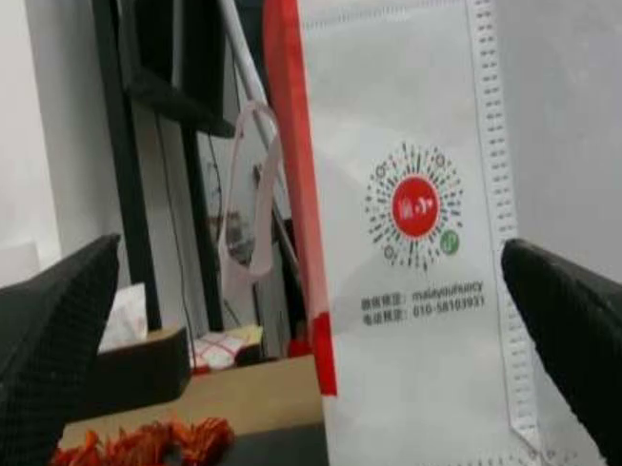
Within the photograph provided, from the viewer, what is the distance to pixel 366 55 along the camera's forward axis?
0.719 feet

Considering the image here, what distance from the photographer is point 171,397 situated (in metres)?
0.725

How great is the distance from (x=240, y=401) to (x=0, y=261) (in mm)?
466

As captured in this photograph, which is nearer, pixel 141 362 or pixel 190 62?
pixel 141 362

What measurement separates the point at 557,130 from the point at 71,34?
96.3cm

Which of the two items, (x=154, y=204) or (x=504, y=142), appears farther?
(x=154, y=204)

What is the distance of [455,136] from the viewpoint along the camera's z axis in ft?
0.724

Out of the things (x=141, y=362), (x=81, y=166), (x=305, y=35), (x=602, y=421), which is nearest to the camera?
(x=602, y=421)

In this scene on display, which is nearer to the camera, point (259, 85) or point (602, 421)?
point (602, 421)

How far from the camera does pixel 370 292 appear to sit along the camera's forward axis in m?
0.224

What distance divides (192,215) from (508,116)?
1.306 meters

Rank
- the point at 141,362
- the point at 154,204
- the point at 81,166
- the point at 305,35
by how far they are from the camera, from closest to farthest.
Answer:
1. the point at 305,35
2. the point at 141,362
3. the point at 81,166
4. the point at 154,204

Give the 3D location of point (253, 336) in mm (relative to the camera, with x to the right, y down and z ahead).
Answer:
(-168, 227, 1337)

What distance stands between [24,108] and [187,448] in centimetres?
58.3

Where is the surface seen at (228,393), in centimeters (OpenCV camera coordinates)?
(-13.1, 18.9, 71.5)

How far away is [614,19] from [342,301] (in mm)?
145

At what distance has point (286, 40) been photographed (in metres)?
0.220

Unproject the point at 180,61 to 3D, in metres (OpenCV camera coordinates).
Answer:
(-0.268, -0.265, 0.924)

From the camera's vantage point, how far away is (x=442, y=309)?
8.77 inches

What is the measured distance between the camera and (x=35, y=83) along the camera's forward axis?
0.780m

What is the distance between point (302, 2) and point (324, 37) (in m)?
0.016

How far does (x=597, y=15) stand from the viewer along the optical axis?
0.659ft

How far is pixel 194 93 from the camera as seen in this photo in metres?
0.998
